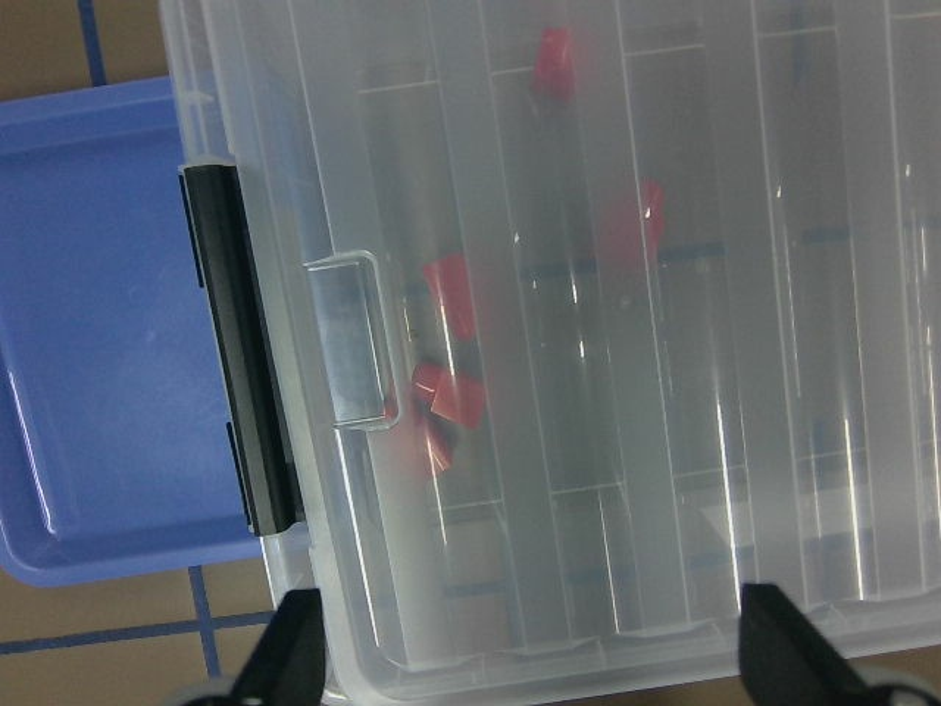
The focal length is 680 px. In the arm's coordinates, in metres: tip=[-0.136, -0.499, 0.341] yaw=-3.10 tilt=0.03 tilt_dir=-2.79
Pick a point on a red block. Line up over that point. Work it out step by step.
Red block: pixel (459, 312)
Going straight down, the gripper lands at: (480, 385)
Error right in the image ≈ -0.014 m
Error up in the image ≈ 0.064 m
Image right, in the arm's axes = (cos(yaw), sin(yaw)) = (cos(-3.10), sin(-3.10)) = (-0.999, -0.042)
Image up, in the arm's axes = (-sin(yaw), cos(yaw)) = (0.042, -0.999)
Move = error right × image right + error up × image up = -0.014 × (-0.999, -0.042) + 0.064 × (0.042, -0.999) = (0.017, -0.063) m
New position = tip + move = (-0.136, -0.499) + (0.017, -0.063) = (-0.119, -0.562) m
Length of the move = √(0.017² + (-0.063)²) = 0.065 m
Lined up before moving (within 0.02 m)? 0.065 ≥ 0.02, so no
